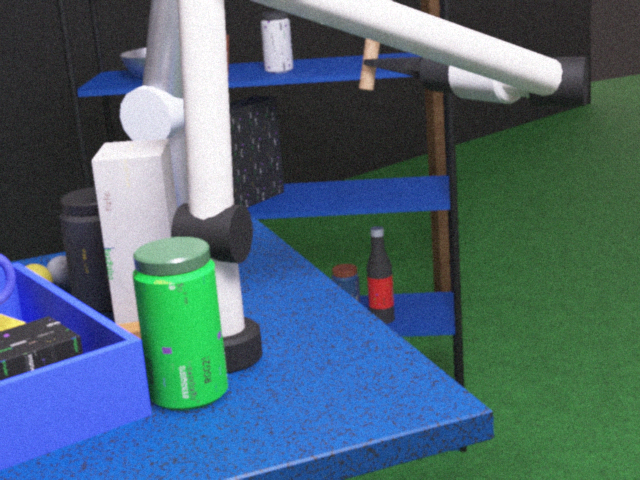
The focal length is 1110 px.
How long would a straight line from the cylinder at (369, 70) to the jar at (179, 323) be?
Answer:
65.0cm.
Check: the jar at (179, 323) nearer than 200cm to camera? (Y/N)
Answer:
Y.
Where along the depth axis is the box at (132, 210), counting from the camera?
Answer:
116.0cm.
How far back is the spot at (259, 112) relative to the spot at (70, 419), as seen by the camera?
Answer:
157.9cm.
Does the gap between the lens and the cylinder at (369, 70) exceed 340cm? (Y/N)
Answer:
N.
